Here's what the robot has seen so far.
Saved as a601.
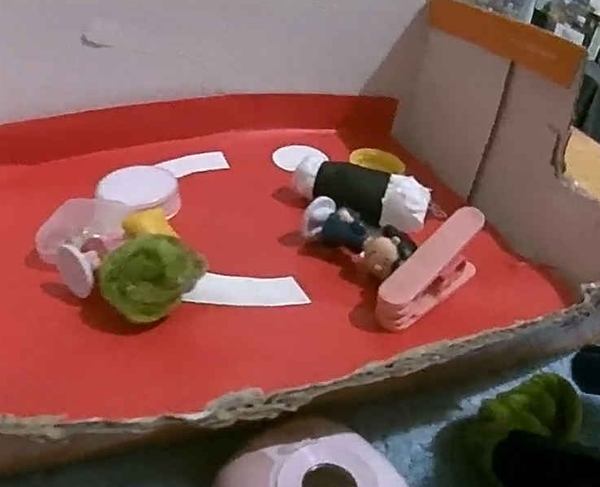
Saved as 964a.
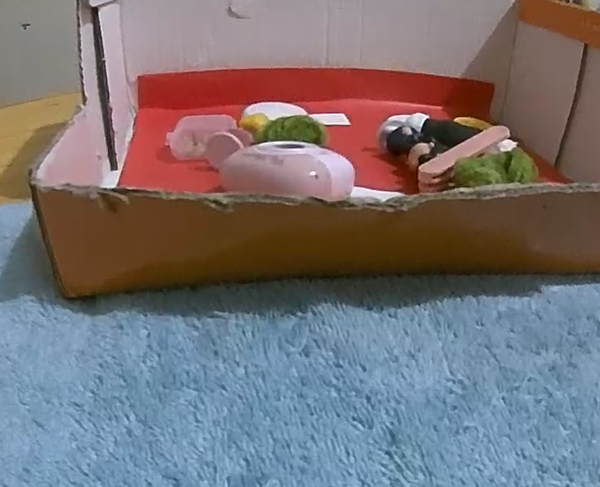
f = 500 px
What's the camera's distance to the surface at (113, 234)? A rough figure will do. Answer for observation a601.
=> ~19 cm
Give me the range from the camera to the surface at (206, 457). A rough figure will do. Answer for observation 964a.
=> ~11 cm
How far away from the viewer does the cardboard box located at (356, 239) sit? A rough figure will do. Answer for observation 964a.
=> ~15 cm
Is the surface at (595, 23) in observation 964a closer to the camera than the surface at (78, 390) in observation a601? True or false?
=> false
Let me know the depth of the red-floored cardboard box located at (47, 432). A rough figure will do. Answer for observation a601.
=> ~8 cm
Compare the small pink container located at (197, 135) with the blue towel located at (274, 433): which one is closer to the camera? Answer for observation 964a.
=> the blue towel
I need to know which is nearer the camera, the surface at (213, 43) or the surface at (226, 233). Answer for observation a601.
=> the surface at (226, 233)
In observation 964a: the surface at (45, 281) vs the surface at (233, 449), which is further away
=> the surface at (45, 281)
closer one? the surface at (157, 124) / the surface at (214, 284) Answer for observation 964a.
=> the surface at (214, 284)
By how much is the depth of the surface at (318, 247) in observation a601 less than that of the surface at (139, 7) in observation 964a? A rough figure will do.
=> 7 cm
